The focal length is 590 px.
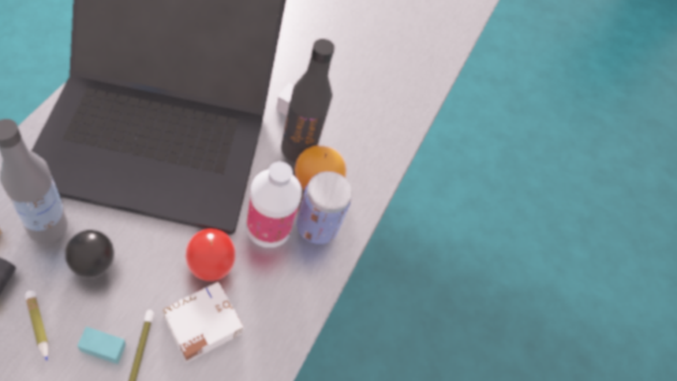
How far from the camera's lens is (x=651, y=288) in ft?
6.423

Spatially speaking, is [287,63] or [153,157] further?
[287,63]

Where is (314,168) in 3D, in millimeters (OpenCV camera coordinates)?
(-38, -33, 871)

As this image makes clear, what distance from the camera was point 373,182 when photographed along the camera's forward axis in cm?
96.1

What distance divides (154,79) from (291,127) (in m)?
0.258

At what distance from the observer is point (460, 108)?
7.241 ft

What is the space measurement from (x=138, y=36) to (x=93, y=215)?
305 millimetres

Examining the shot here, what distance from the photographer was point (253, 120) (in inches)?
37.92

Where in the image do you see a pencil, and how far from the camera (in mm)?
(135,366), 723 mm

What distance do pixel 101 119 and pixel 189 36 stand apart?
19.7 cm

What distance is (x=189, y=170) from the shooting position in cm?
88.8

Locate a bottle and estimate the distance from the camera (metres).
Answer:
(273, 205), 0.770 metres

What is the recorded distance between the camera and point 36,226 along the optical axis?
74.4cm

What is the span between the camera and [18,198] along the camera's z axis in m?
0.683

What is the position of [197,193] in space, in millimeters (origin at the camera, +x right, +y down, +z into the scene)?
(-215, 4, 870)

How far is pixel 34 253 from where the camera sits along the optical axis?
0.777 meters

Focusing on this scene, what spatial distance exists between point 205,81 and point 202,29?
0.085 metres
